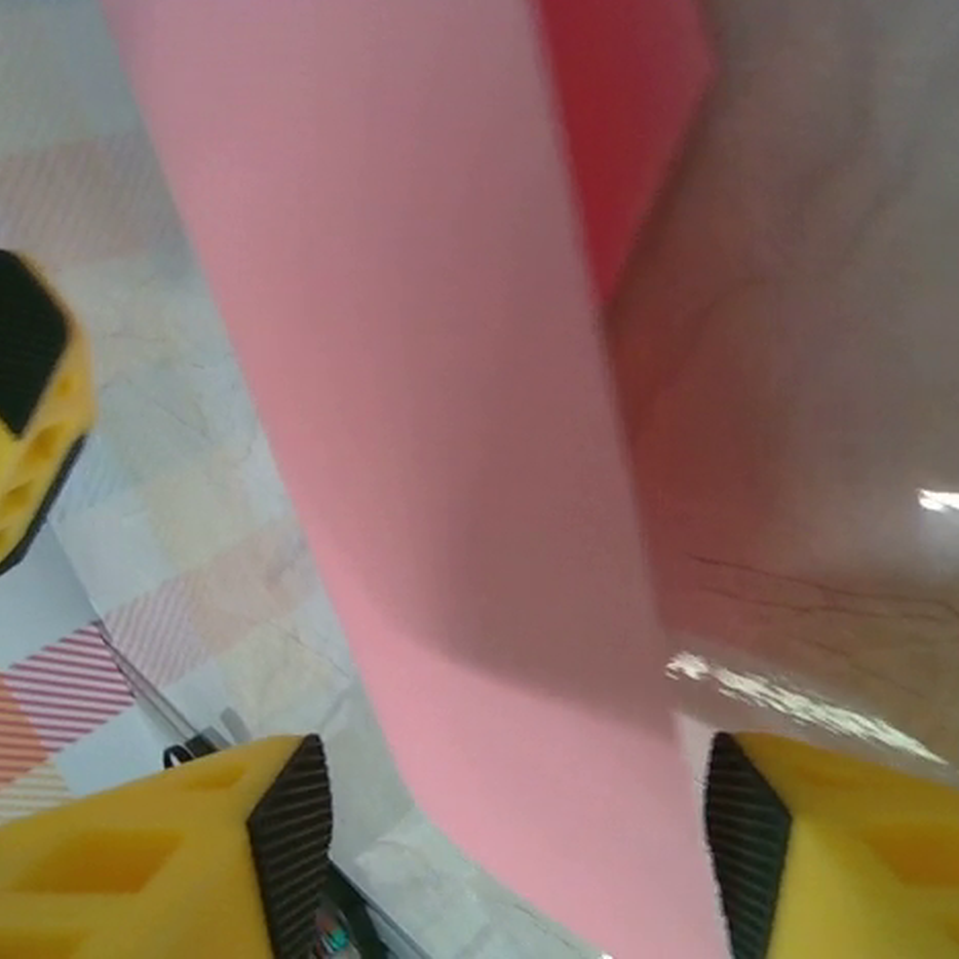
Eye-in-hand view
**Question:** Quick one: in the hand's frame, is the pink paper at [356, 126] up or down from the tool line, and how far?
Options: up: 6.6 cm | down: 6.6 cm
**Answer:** up: 6.6 cm

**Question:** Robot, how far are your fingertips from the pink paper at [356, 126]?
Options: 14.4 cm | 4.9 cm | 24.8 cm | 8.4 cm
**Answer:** 8.4 cm

